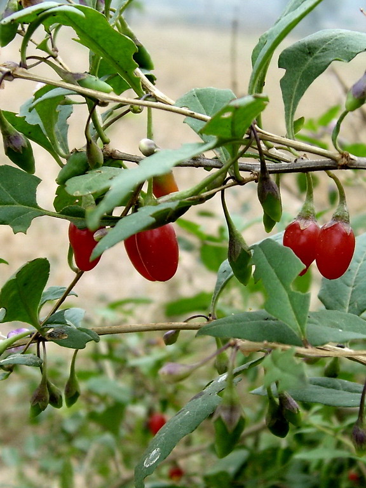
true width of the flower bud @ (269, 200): 0.005 m
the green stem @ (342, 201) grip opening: 0.002 m
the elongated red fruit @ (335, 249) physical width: 0.010 m
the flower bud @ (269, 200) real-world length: 0.014 m
